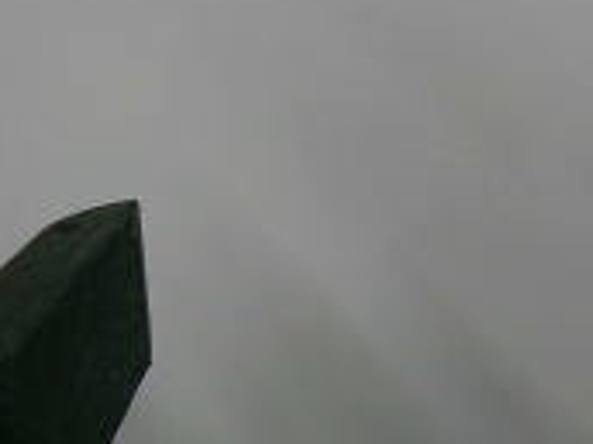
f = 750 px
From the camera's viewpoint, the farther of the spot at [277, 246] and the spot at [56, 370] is the spot at [277, 246].
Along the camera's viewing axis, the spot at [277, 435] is 12.5 cm out.
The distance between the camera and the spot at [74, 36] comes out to 15.6 cm.
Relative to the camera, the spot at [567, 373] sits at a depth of 13.4 cm.
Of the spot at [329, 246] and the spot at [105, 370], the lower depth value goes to the spot at [105, 370].
